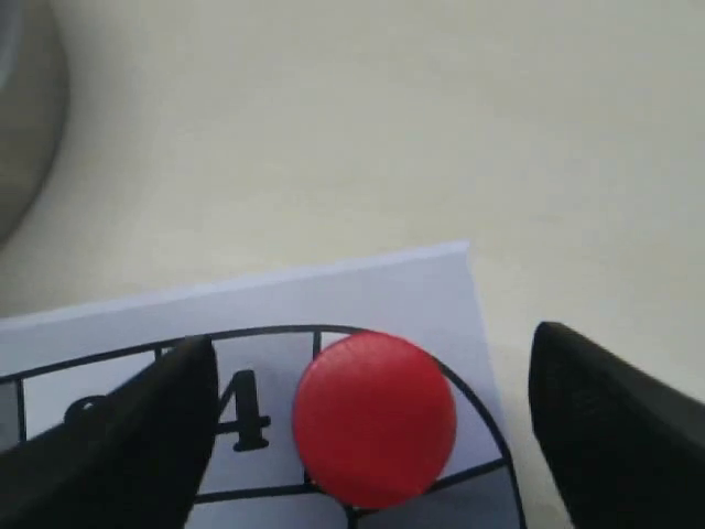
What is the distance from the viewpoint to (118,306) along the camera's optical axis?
0.177 metres

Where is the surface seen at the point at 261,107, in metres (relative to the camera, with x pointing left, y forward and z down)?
(0.031, 0.190, -0.047)

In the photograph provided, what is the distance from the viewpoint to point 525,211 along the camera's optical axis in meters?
0.174

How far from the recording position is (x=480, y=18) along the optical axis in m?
0.192

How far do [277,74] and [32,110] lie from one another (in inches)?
3.07

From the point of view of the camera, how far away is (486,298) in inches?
6.63

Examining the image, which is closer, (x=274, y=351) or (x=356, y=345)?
(x=356, y=345)

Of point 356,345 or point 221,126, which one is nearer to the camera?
point 356,345

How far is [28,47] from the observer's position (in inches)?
6.31

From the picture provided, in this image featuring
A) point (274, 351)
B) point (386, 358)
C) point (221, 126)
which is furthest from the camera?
point (221, 126)

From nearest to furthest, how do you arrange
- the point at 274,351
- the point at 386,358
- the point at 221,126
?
the point at 386,358
the point at 274,351
the point at 221,126

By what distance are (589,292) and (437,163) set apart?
6.2cm

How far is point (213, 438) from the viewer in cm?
11.5

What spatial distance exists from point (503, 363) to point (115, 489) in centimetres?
11.9

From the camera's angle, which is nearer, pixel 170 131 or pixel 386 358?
pixel 386 358

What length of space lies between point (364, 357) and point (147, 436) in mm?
45

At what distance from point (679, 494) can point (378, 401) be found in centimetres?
5.6

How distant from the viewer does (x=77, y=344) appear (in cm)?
17.5

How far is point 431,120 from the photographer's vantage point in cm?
18.4

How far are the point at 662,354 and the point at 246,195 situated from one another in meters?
0.137

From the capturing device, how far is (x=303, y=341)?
0.554 feet

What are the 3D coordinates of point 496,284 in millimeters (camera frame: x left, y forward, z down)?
(-45, 169, 13)

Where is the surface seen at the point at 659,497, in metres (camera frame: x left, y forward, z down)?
(-0.040, 0.071, 0.033)
